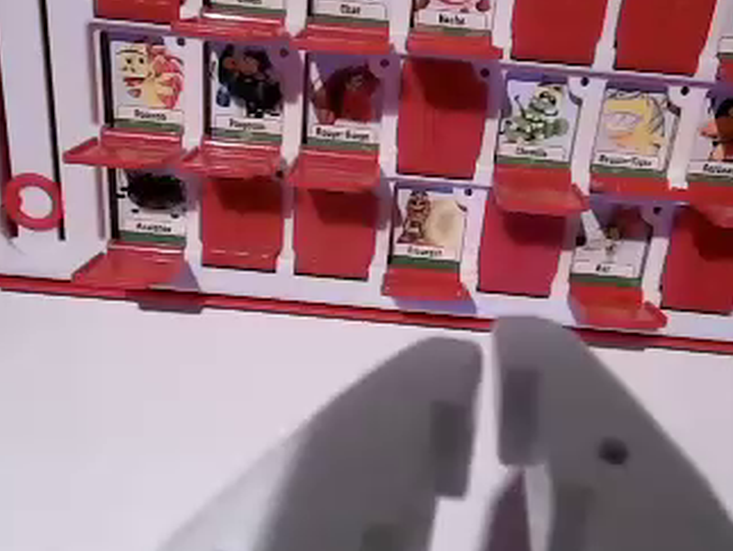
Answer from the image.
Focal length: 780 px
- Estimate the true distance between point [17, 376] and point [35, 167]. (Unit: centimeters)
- 7.0 centimetres
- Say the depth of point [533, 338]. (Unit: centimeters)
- 27.0 centimetres
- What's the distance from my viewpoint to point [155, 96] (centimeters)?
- 25.5 centimetres
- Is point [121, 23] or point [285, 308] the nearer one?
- Point [121, 23]
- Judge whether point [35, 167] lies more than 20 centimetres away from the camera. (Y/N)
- Y
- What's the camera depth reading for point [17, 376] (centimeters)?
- 27.0 centimetres
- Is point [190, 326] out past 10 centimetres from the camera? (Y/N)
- Y
